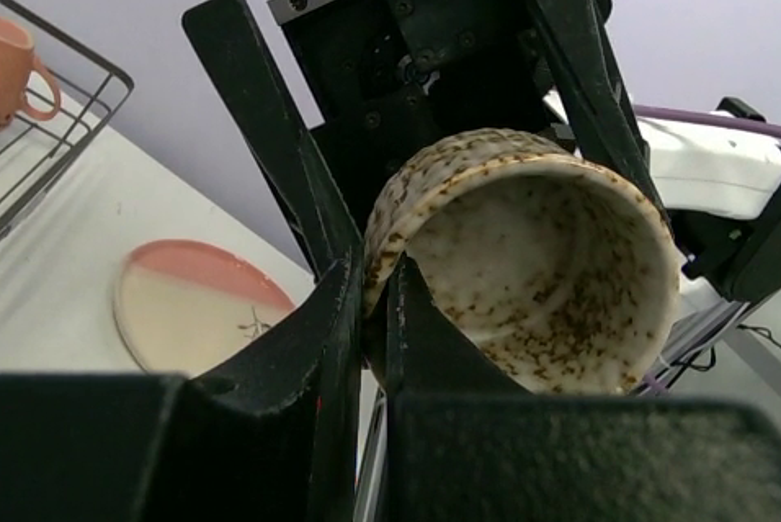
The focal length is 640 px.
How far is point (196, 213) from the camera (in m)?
0.74
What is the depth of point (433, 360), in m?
0.09
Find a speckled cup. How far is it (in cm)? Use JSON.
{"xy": [538, 269], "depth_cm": 17.8}
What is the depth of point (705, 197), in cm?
40.6
